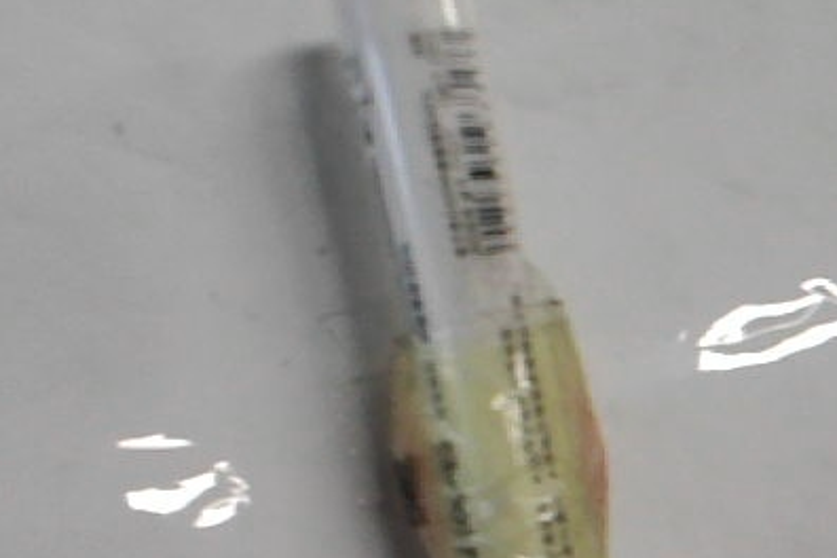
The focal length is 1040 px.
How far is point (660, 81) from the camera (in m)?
0.156
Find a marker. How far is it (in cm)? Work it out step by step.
Location: (497, 453)
Edges: (399, 484), (596, 433)
Size in the image = sqrt((596 - 399)^2 + (484 - 433)^2) = 203 px
Real size ≈ 2.6 cm
Depth = focal length * real size / size in the image = 1040 * 2.6 / 203 = 13.3 cm
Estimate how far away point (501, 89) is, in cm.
14.6
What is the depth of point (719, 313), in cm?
16.3
